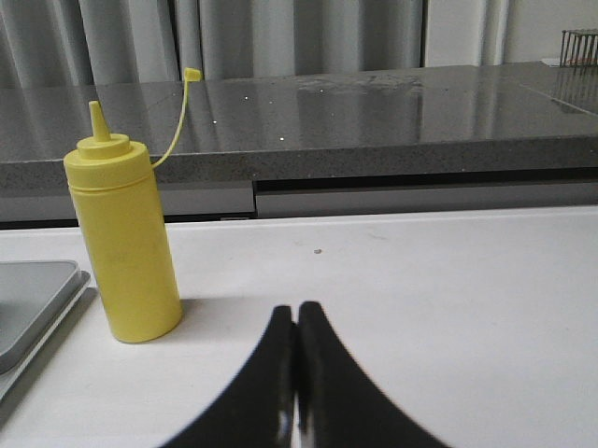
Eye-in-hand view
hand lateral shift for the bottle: 5.4 inches left
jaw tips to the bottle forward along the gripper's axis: 8.8 inches
